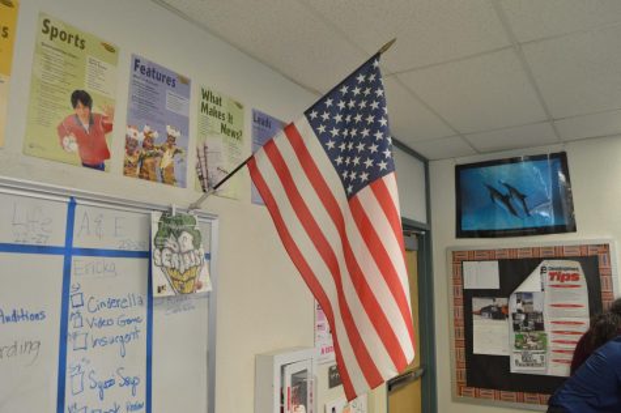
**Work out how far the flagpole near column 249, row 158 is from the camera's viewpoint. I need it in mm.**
1972 mm

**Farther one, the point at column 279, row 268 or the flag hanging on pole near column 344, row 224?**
the point at column 279, row 268

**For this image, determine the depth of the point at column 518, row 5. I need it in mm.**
2129 mm

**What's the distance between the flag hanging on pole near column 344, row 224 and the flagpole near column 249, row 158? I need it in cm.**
33.9 cm

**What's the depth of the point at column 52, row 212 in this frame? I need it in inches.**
69.0 in

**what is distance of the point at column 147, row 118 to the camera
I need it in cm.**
203.4 cm

